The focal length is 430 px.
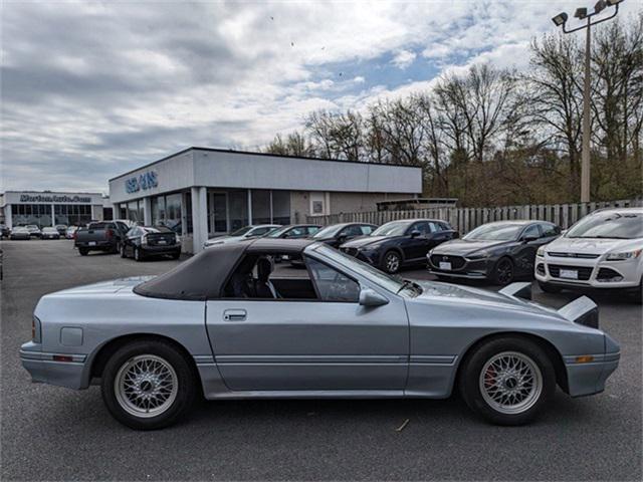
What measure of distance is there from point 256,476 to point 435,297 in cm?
181

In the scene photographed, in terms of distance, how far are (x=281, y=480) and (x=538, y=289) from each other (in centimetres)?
804

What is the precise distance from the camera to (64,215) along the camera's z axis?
196 feet

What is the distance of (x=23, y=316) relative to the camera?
23.7ft

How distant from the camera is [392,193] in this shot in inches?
1106

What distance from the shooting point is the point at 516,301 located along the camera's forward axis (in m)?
3.56

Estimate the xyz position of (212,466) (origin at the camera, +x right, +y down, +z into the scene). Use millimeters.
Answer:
(-687, 1421, 2680)

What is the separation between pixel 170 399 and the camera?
10.4 ft

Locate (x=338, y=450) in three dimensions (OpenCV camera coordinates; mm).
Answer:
(111, 1397, 2836)

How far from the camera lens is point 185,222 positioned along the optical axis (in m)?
22.5

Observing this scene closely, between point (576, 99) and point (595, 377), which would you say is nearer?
point (595, 377)

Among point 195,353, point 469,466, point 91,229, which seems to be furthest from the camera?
point 91,229

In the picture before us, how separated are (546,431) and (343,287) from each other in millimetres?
1776

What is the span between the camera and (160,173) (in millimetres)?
22922

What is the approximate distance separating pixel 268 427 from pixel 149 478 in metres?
0.89

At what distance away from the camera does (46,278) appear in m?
12.5

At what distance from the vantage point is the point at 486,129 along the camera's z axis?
3438 cm

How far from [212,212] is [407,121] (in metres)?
22.9

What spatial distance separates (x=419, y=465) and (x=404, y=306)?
1044 millimetres

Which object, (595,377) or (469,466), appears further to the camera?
(595,377)

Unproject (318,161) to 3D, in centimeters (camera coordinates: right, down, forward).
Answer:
(-14, -457, 2434)

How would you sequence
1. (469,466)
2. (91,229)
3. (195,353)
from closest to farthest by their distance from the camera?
1. (469,466)
2. (195,353)
3. (91,229)

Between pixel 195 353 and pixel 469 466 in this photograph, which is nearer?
pixel 469 466
